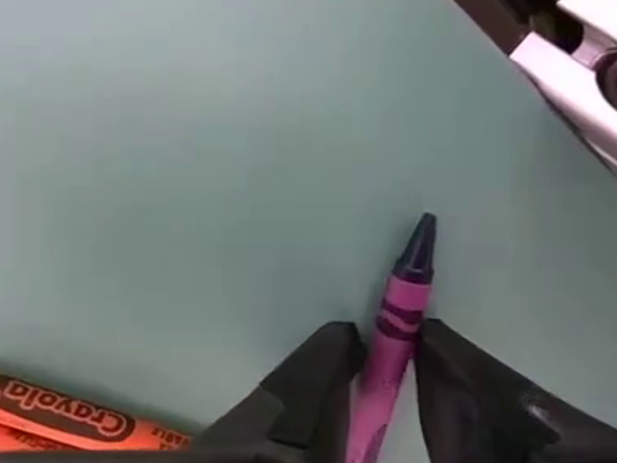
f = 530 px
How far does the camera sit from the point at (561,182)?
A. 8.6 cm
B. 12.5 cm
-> A
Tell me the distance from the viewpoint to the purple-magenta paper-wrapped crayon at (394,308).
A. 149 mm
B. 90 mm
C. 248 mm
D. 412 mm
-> B
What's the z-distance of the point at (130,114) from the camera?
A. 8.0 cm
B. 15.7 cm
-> A
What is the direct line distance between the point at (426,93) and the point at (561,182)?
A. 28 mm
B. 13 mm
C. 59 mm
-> A
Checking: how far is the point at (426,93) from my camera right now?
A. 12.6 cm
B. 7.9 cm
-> B
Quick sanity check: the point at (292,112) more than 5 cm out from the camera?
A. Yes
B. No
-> A
